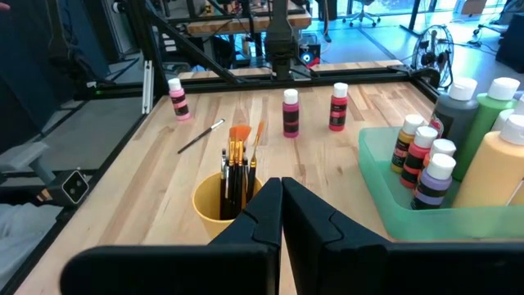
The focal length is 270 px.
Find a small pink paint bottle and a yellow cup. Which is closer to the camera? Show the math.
Small pink paint bottle: at (177, 94), depth ≈ 62.1 cm
Yellow cup: at (206, 195), depth ≈ 32.2 cm
Compare the depths: 32.2 < 62.1
Answer: yellow cup
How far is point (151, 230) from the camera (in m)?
0.390
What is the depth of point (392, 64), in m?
0.825
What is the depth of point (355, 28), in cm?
435.9
